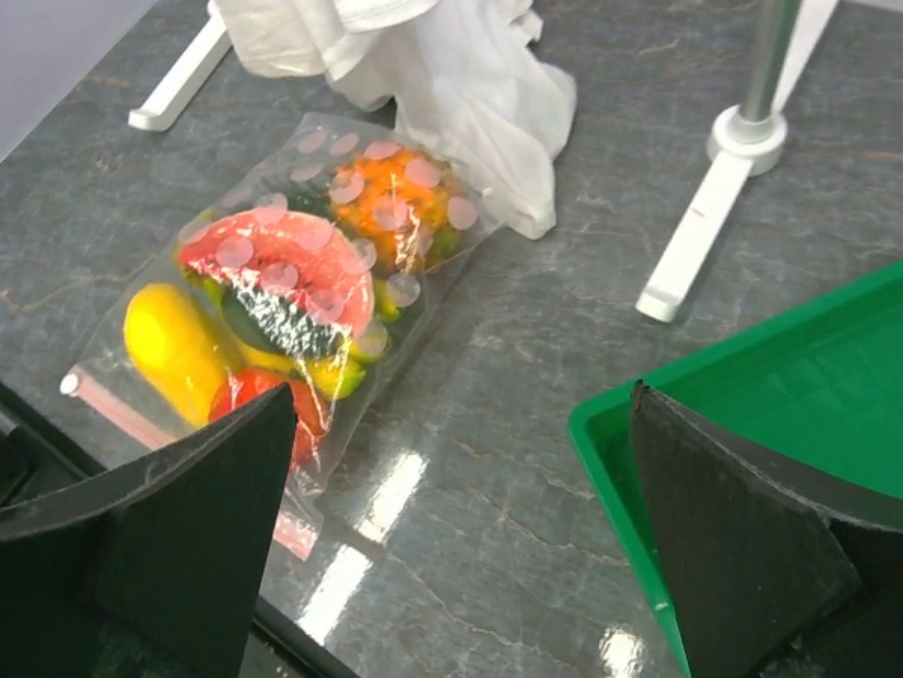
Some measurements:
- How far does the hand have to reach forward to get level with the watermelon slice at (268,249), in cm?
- 22.2 centimeters more.
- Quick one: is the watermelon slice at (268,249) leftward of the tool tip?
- yes
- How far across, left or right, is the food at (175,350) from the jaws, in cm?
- 19.8 centimeters left to line up with the food at (175,350).
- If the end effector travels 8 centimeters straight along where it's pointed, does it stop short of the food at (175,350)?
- yes
